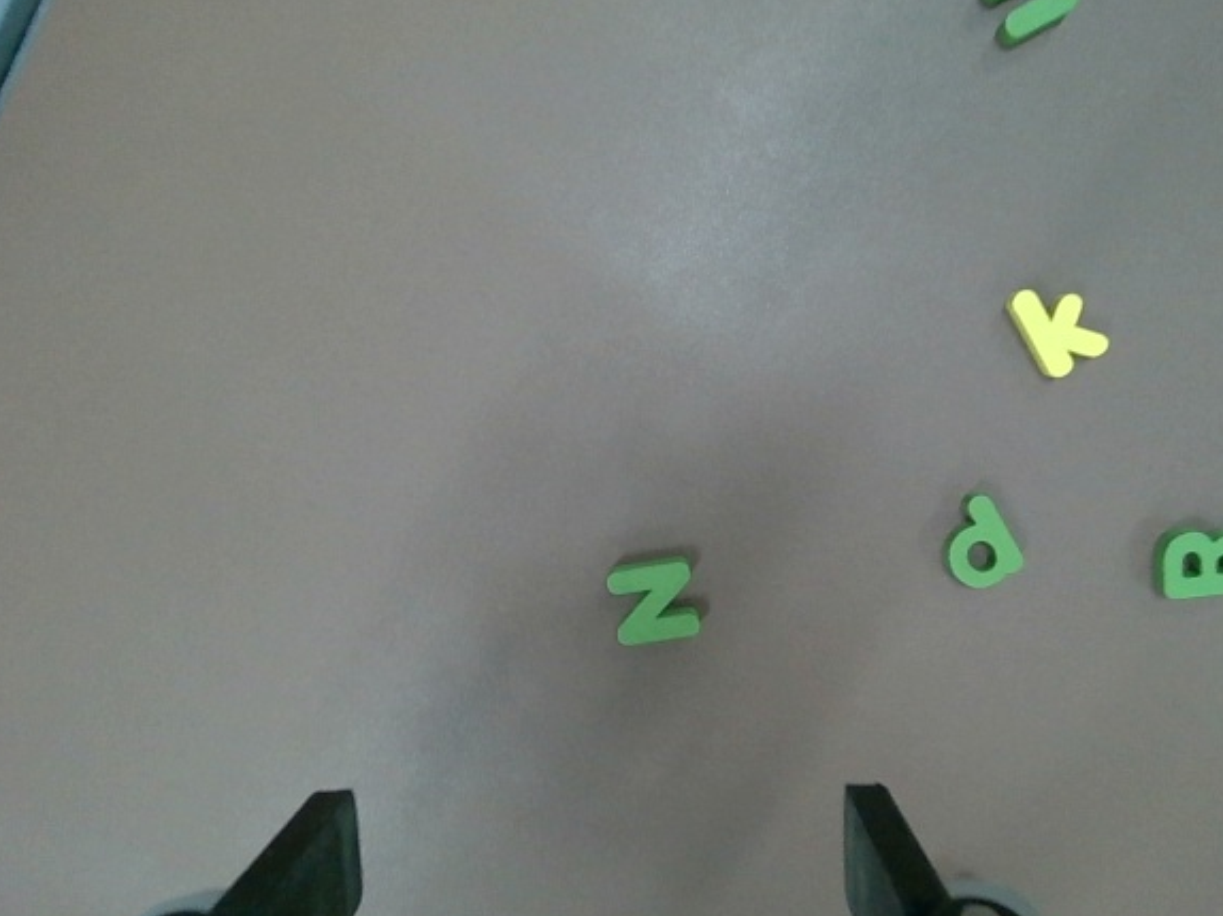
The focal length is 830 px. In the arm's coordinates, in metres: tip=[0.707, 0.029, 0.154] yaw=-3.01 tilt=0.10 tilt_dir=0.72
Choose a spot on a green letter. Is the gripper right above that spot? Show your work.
Green letter: pixel (985, 529)
Where the gripper would land: (657, 590)
Gap right in the picture ≈ 0.119 m
Gap up in the picture ≈ 0.025 m
Picture right, in the arm's axes = (cos(yaw), sin(yaw)) = (cos(-3.01), sin(-3.01)) = (-0.991, -0.131)
Picture up, in the arm's axes = (-sin(yaw), cos(yaw)) = (0.131, -0.991)
Move = gap right × picture right + gap up × picture up = 0.119 × (-0.991, -0.131) + 0.025 × (0.131, -0.991) = (-0.115, -0.040) m
Target = tip + move = (0.707, 0.029) + (-0.115, -0.040) = (0.592, -0.011) m
Distance to move = √((-0.115)² + (-0.040)²) = 0.122 m
Lined up (within 0.02 m)? 0.122 ≥ 0.02, so no
